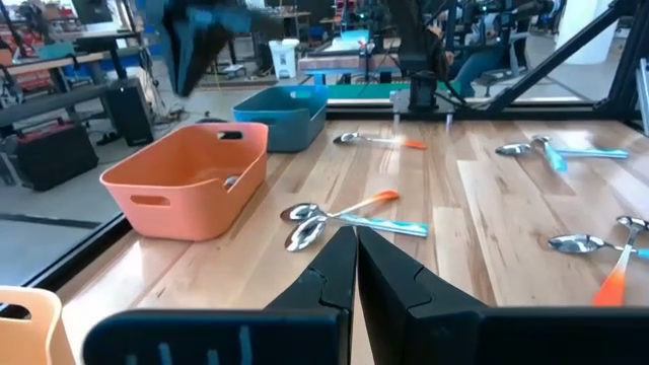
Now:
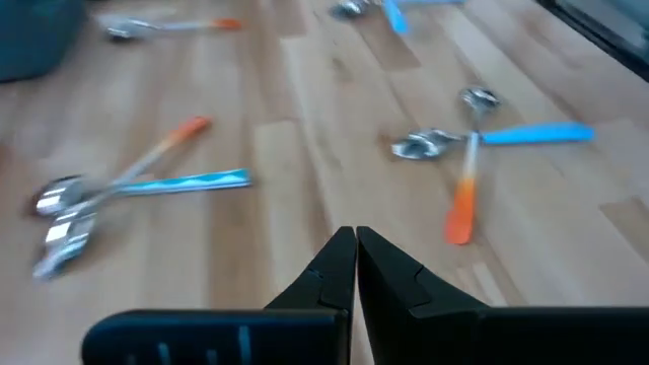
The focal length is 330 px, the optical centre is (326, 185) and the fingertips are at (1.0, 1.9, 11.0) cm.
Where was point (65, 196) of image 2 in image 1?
[305, 212]
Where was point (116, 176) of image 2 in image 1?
[336, 211]
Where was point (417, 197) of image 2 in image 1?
[566, 276]
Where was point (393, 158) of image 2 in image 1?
[546, 248]
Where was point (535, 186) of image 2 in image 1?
out of view
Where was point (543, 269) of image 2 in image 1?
out of view
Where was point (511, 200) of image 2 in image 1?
out of view
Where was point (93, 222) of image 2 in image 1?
[320, 231]
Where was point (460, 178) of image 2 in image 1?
[611, 272]
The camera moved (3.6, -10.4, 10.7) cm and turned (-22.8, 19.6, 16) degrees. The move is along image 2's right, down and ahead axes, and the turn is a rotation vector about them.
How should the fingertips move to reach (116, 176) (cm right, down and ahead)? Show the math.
Same point in image 1: (336, 211)
Lens distortion: small
Corrected for the turn = (336, 211) rotated by (22.8, -19.6, -16) degrees = (205, 87)
Disparity in x = 205 − 116 = 89 px
Pixels from centre = 205 − 326 = -121 px
Depth = (focal length × move right − pixels from centre × move ahead) ÷ disparity = (330 × 3.6 − (-121) × 10.7) ÷ 89 = (1188 − (-1294.7)) ÷ 89 = 2482.7 ÷ 89 = 27.9 cm
Right of the camera ≈ -18.0 cm
Down from the camera ≈ -0.7 cm
From the fingertips = (right, down, depth) − fingertips = (-18.0, -0.7, 27.9) − (1.0, 1.9, 11.0) = (-19.0, -2.6, 16.9) cm
Would the fingertips close on that exact spot? no
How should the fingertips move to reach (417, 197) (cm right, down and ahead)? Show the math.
Same point in image 1: (566, 276)
Lens distortion: small
Corrected for the turn = (566, 276) rotated by (22.8, -19.6, -16) degrees = (420, 94)
Disparity in y = 94 − 197 = -103 px
Pixels from centre = 94 − 185 = -91 px
Depth = (focal length × move down − pixels from centre × move ahead) ÷ disparity = (330 × (-10.4) − (-91) × 10.7) ÷ (-103) = (-3432 − (-973.7)) ÷ (-103) = -2458.3 ÷ (-103) = 23.9 cm
Right of the camera = (x − centre x) × depth ÷ focal length = (417 − 326) × 23.9 ÷ 330 = 6.6 cm
Down from the camera = (y − centre y) × depth ÷ focal length = (197 − 185) × 23.9 ÷ 330 = 0.9 cm
From the fingertips = (right, down, depth) − fingertips = (6.6, 0.9, 23.9) − (1.0, 1.9, 11.0) = (5.6, -1.0, 12.9) cm
Would the fingertips close on that exact spot? no
